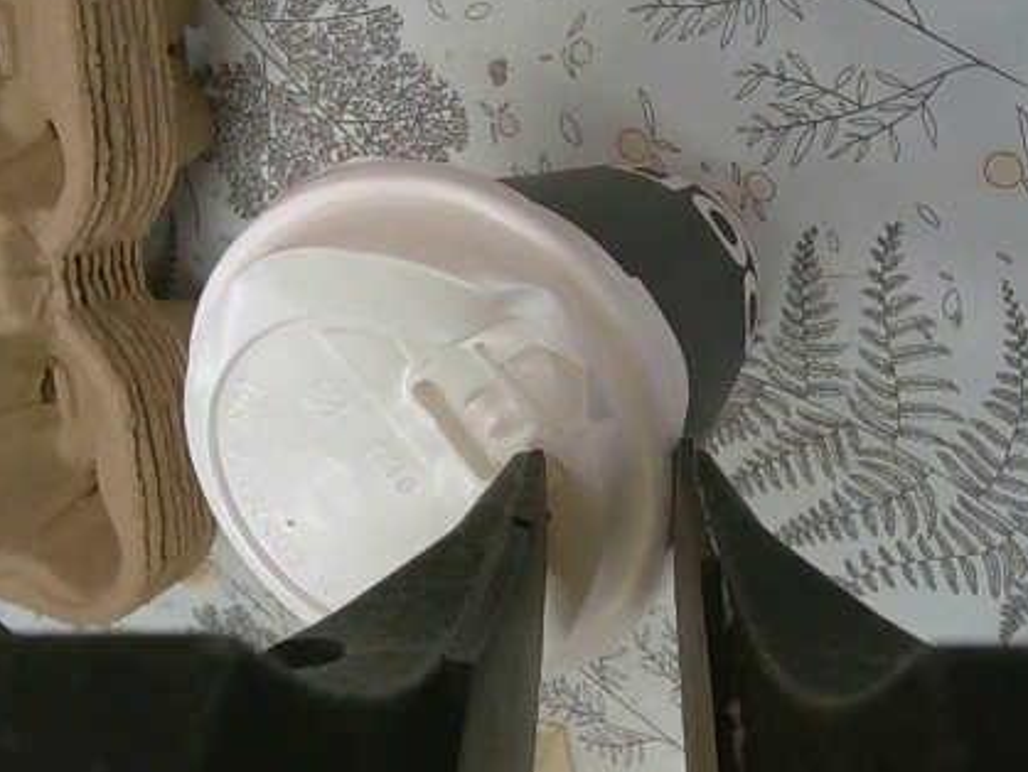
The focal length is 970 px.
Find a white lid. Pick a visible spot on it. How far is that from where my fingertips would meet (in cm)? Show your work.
Where the fingertips would meet: pixel (614, 474), depth: about 14.9 cm
White lid: pixel (456, 333), depth: about 13.9 cm
Forward = object depth - fingertip depth = 13.9 - 14.9 = -1.0 cm
Right of the fingertips: about -2.3 cm
Down from the fingertips: about -2.2 cm
Straight-line distance = sqrt(forward^2 + right^2 + down^2) = sqrt((-1.0)^2 + (-2.3)^2 + (-2.2)^2) = 3.3 cm
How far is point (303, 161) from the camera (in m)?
0.282
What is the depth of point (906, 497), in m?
0.248
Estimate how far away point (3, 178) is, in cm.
25.5
